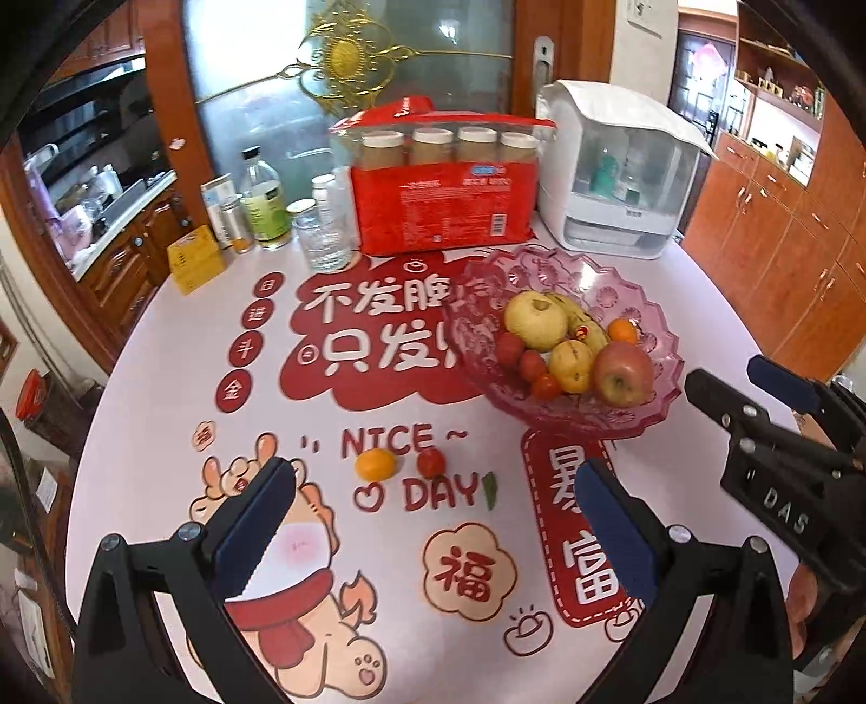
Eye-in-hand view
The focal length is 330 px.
If the cherry tomato at pixel 431,460 and the red apple at pixel 623,375 were packed into a tray keeping their left-to-right order from the photo, which end would the red apple at pixel 623,375 go in, left or right?
=> right
Moving the red apple at pixel 623,375 which way, right or left, would make it more off-centre in the picture?
=> right
Is the claim 'the small yellow fruit at pixel 569,363 is not on the right side of the photo' correct?
=> no
Which half of the picture (right or left) would you mask so that the small yellow fruit at pixel 569,363 disappears?
=> right
To bring the cherry tomato at pixel 431,460 into the middle of the view after focusing on the banana at pixel 563,301, should I tell the operator to pan left or right?
=> left
